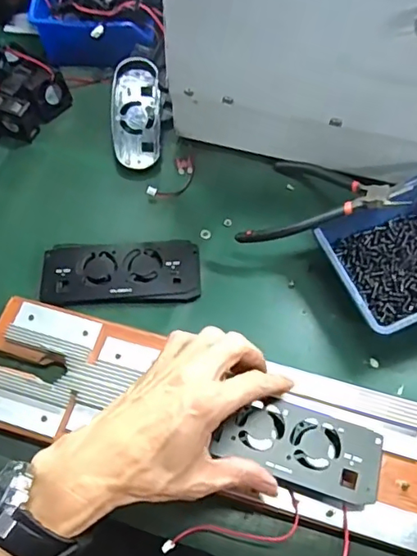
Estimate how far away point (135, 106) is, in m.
0.56
